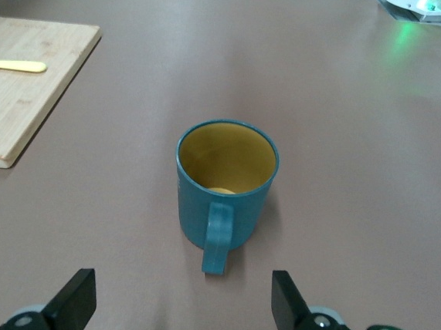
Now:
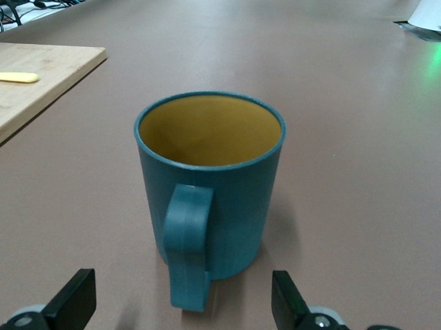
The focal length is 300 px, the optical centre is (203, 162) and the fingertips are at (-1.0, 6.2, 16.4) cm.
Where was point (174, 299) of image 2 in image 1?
[204, 268]
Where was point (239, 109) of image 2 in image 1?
[243, 133]
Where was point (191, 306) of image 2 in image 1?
[215, 271]
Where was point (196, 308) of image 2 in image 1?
[218, 273]
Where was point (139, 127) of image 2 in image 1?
[178, 154]
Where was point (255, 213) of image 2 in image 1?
[255, 212]
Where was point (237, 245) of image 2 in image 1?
[243, 232]
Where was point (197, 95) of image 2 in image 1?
[214, 123]
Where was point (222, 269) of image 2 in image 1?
[232, 245]
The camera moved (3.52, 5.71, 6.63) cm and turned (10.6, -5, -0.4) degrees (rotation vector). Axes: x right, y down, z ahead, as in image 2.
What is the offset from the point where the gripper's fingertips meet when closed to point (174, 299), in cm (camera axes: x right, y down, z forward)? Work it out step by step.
Same point in image 1: (204, 268)
Lens distortion: small
Corrected for the turn = (204, 268) rotated by (-10.6, 5, 0.4) degrees = (231, 336)
Parallax in x = 231 − 174 = 57 px
Pixels from centre = 231 − 203 = 28 px
Depth = (focal length × move right − pixels from centre × move ahead) ÷ parallax = (300 × 3.52 − 28 × 6.63) ÷ 57 = (1056 − 185.64) ÷ 57 = 870.36 ÷ 57 = 15.3 cm
Right of the camera = (x − centre x) × depth ÷ focal length = (174 − 203) × 15.3 ÷ 300 = -1.5 cm
Down from the camera = (y − centre y) × depth ÷ focal length = (299 − 162) × 15.3 ÷ 300 = 7.0 cm
From the fingertips = (right, down, depth) − fingertips = (-1.5, 7.0, 15.3) − (-1.0, 6.2, 16.4) = (-0.5, 0.8, -1.1) cm
Between the fingers? yes
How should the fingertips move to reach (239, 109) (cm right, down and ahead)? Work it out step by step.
Same point in image 1: (243, 133)
Lens distortion: small
Corrected for the turn = (243, 133) rotated by (-10.6, 5, 0.4) degrees = (270, 189)
Parallax in y = 189 − 109 = 80 px
Pixels from centre = 189 − 162 = 27 px
Depth = (focal length × move down − pixels from centre × move ahead) ÷ parallax = (300 × 5.71 − 27 × 6.63) ÷ 80 = (1713 − 179.01) ÷ 80 = 1533.99 ÷ 80 = 19.2 cm
Right of the camera = (x − centre x) × depth ÷ focal length = (239 − 203) × 19.2 ÷ 300 = 2.3 cm
Down from the camera = (y − centre y) × depth ÷ focal length = (109 − 162) × 19.2 ÷ 300 = -3.4 cm
From the fingertips = (right, down, depth) − fingertips = (2.3, -3.4, 19.2) − (-1.0, 6.2, 16.4) = (3.3, -9.6, 2.8) cm
Between the fingers? no
